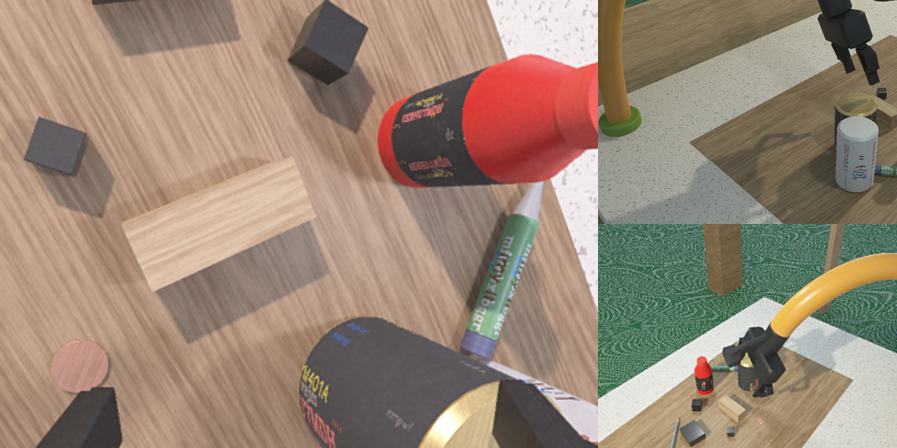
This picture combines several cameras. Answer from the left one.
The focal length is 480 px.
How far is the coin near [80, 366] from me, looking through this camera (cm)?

21.7 centimeters or so.

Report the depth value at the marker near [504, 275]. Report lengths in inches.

Depth: 11.0 inches.

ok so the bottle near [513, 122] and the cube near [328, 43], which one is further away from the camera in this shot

I'd go with the cube.

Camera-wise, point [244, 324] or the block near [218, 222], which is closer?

The block near [218, 222], I think.

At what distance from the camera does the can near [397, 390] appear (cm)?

I'd say 18.3 centimeters.

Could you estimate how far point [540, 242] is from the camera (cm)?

30.9 centimeters or so.

